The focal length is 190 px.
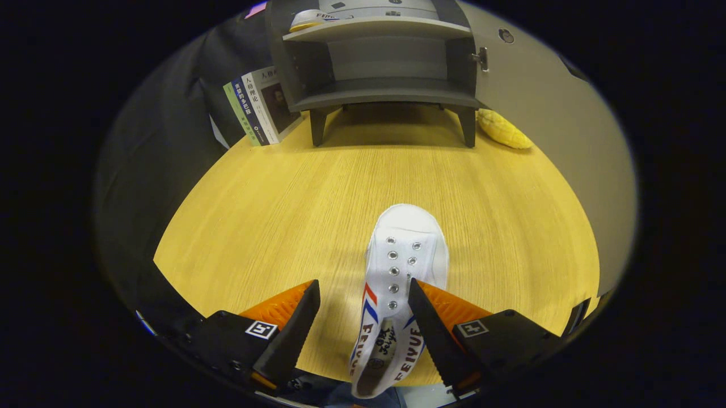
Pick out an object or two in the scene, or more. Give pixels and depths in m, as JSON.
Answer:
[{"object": "white canvas shoe", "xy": [405, 255], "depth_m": 0.153}, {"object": "wooden table", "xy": [272, 215], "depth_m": 0.250}, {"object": "grey shoe cabinet", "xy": [377, 90], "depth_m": 0.254}]

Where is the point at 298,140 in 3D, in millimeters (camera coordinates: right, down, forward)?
(-160, -186, 374)

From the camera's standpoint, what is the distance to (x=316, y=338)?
0.146 meters

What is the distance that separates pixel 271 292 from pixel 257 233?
10.3cm

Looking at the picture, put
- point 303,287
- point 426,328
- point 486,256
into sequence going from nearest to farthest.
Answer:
point 426,328, point 303,287, point 486,256

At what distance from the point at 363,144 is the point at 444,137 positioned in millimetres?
161

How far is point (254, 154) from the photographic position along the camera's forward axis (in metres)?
0.380

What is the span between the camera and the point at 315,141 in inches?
13.08

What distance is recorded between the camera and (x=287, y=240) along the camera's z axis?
0.724 feet

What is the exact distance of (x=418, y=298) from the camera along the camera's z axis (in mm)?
115

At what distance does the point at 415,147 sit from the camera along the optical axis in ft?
0.979

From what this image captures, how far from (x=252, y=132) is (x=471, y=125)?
495mm

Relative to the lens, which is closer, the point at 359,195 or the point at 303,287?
the point at 303,287

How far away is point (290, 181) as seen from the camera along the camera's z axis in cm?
29.0

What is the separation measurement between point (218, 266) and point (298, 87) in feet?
1.214

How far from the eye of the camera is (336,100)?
0.241m

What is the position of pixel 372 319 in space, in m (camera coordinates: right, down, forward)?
(0.004, 0.096, 0.122)

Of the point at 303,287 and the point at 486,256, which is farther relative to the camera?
the point at 486,256
